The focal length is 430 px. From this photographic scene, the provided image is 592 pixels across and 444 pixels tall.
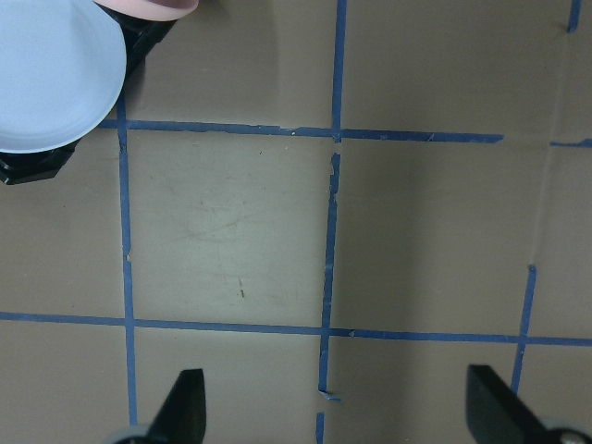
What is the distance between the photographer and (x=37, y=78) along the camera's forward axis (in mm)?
457

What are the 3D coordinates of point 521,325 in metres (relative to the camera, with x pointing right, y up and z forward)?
(0.266, -0.128, 0.528)

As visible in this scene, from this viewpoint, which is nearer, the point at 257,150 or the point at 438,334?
the point at 257,150

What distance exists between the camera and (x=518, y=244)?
505 millimetres

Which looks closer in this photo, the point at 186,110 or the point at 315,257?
the point at 186,110

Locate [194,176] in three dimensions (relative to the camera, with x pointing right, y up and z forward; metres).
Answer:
(-0.125, 0.051, 0.498)

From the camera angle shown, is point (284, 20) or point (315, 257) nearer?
point (284, 20)

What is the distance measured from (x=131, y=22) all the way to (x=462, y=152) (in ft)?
1.231

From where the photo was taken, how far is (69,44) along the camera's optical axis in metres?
0.452

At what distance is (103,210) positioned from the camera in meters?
0.510

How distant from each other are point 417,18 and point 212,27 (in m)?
0.216

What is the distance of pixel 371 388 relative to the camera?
1.820 ft

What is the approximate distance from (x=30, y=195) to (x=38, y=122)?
9.9 centimetres

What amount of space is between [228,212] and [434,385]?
340 millimetres

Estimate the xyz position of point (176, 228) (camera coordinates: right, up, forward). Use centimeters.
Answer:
(-15.1, -0.9, 51.3)

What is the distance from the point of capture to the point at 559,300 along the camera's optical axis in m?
0.519

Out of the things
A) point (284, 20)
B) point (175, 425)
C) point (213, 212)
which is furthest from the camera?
point (213, 212)

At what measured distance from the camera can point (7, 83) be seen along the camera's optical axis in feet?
1.491

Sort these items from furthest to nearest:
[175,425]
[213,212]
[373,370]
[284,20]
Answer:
[373,370]
[213,212]
[284,20]
[175,425]

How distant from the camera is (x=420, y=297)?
1.721 ft

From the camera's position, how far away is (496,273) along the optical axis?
51.4cm

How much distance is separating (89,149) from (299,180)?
0.243 meters

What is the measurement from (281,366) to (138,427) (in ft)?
0.706
